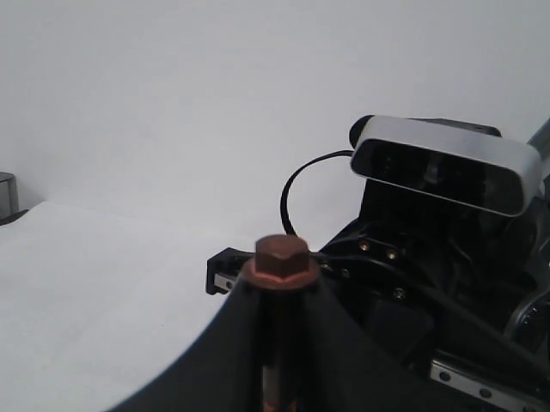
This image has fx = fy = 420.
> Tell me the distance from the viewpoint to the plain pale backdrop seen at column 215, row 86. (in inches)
The camera is 26.0 inches from the plain pale backdrop seen at column 215, row 86.
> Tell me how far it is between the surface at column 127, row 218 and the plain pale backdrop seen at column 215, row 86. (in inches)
Just about 11.8 inches.
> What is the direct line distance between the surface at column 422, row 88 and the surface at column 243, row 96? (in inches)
The distance is about 10.2 inches.
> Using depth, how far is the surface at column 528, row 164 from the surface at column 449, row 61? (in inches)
Just about 17.4 inches.
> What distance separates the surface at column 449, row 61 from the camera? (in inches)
About 22.1 inches.
